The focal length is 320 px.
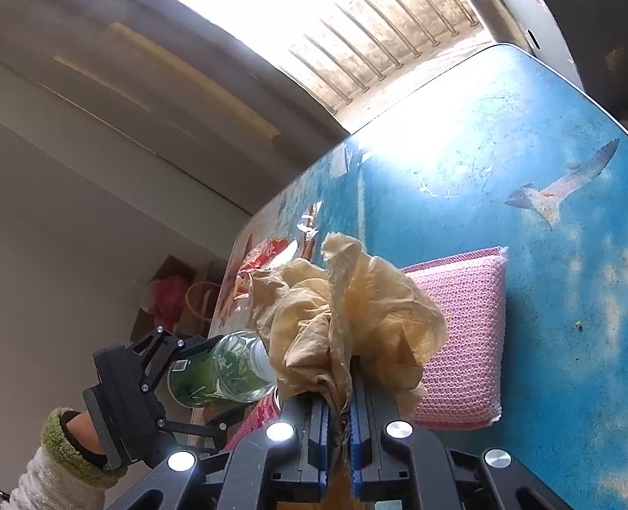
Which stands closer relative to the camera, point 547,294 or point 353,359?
point 353,359

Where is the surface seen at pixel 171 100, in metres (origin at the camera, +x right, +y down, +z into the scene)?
(-0.556, -0.614, 1.055)

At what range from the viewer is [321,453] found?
0.221ft

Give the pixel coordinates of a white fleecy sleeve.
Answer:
[43,494]

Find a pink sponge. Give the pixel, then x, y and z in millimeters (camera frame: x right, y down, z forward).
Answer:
[463, 333], at (75, 38, 145)

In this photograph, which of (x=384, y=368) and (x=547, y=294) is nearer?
(x=384, y=368)

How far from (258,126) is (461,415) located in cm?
119.1

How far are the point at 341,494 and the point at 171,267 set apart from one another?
56.04 inches

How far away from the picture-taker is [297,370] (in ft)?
0.30

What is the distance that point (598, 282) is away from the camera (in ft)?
0.40

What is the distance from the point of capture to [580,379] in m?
0.11

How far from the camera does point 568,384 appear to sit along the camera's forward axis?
0.11 m

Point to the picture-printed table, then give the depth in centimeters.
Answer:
(599, 260), 12.7 centimeters

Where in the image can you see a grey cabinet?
[624,27]

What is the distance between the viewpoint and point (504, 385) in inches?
5.54

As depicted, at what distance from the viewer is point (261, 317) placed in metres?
0.13

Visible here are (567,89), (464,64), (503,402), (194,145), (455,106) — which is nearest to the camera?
(503,402)

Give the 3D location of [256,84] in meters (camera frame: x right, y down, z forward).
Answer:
(-0.194, -0.562, 0.934)

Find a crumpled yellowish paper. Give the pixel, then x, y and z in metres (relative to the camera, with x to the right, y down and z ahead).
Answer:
(339,323), at (0.008, 0.020, 0.093)

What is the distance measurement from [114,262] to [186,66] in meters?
0.94

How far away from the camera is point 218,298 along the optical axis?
54.3cm

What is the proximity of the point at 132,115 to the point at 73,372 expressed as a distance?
1181 mm
